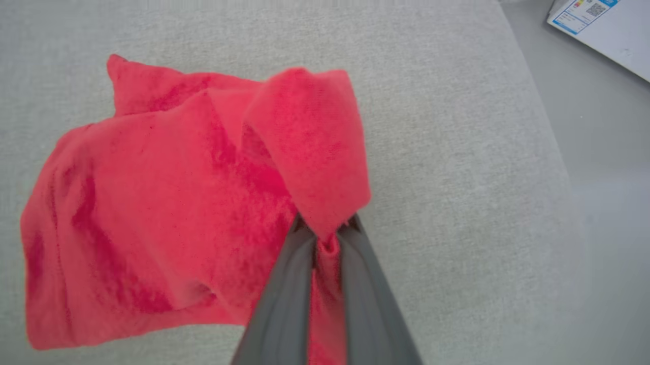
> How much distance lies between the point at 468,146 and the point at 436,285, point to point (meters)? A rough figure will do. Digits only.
0.11
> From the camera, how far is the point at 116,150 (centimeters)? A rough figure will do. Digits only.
14
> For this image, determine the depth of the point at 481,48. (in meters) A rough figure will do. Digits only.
0.21
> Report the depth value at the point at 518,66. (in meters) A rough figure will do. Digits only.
0.21
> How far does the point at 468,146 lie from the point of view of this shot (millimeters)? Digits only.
192
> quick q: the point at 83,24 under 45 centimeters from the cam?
yes
